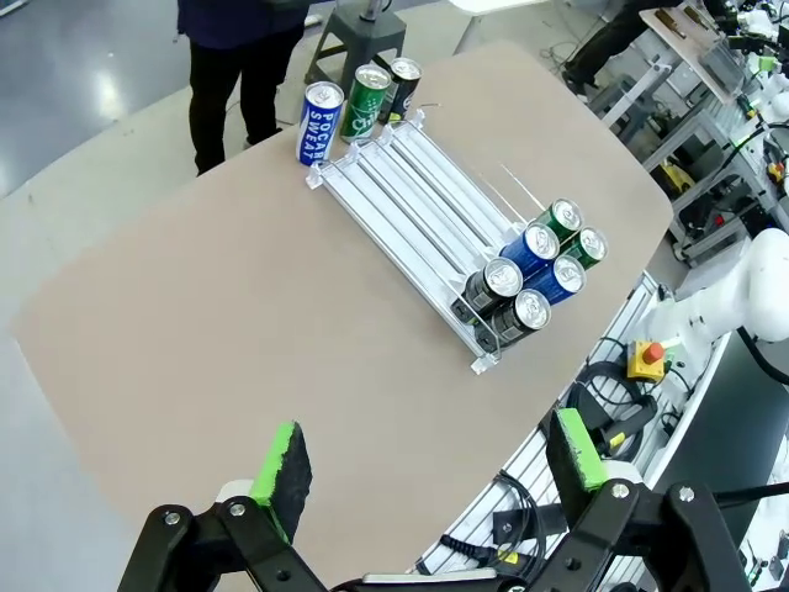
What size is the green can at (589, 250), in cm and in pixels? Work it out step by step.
Actual size ≈ 5.0 cm
Edge pixels: (574, 235), (600, 261)
Size in pixels = √((600 - 574)² + (261 - 235)²) = 37 px
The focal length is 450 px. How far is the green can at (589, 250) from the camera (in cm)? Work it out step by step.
Depth = focal length · actual size / size in pixels = 450 · 5.0 / 37 = 60.8 cm
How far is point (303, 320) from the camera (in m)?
0.57
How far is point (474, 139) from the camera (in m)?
0.78
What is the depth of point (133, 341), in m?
0.50
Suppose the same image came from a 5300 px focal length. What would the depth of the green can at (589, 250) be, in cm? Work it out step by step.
Depth = focal length · actual size / size in pixels = 5300 · 5.0 / 37 = 716.2 cm
